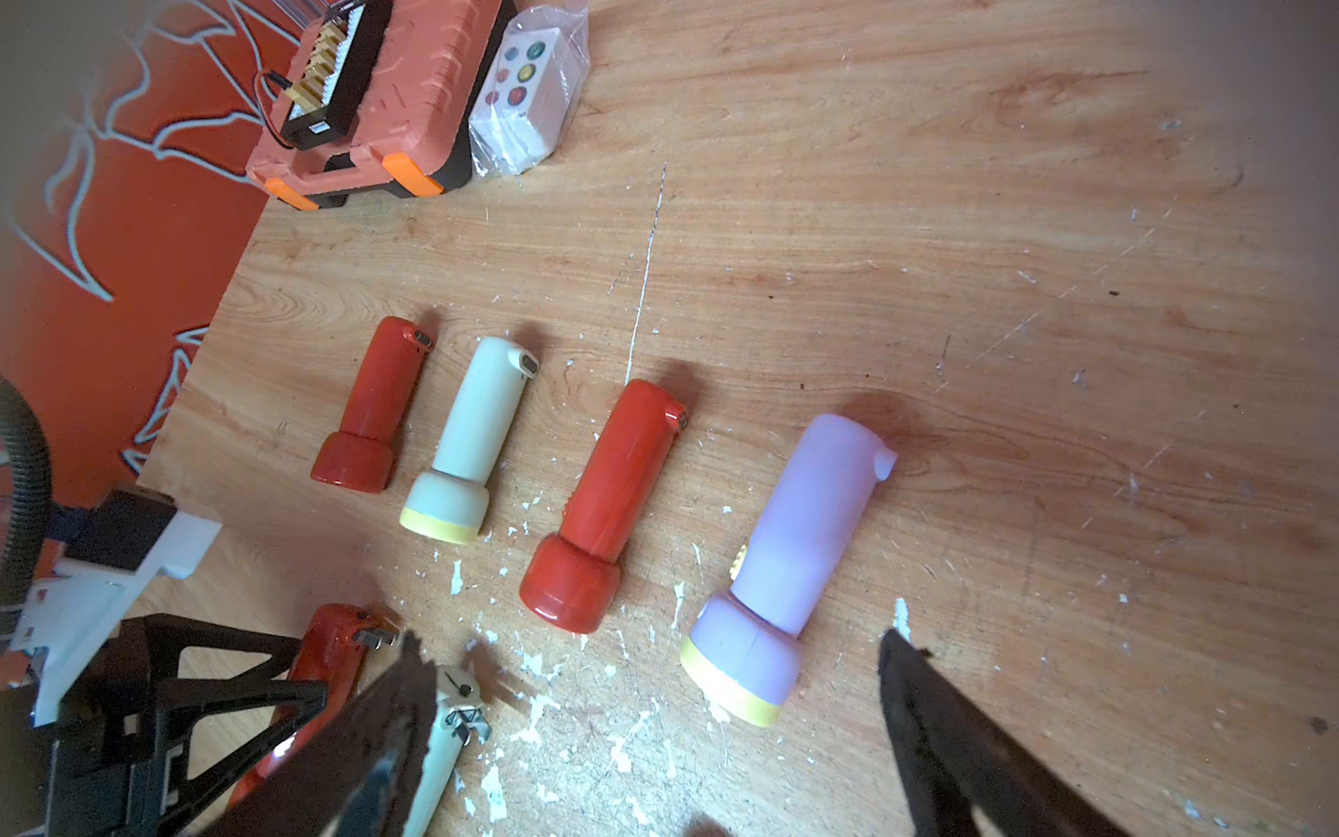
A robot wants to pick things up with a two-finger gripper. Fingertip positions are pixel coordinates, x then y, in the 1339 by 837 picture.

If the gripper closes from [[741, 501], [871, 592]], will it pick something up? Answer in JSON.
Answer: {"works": true}

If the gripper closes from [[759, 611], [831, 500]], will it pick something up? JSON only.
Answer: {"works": false, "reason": "too_narrow"}

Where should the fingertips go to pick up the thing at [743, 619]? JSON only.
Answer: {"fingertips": [[741, 522], [856, 594]]}

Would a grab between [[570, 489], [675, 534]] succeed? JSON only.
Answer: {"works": true}

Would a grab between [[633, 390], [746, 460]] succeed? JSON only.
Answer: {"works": false, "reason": "off_balance"}

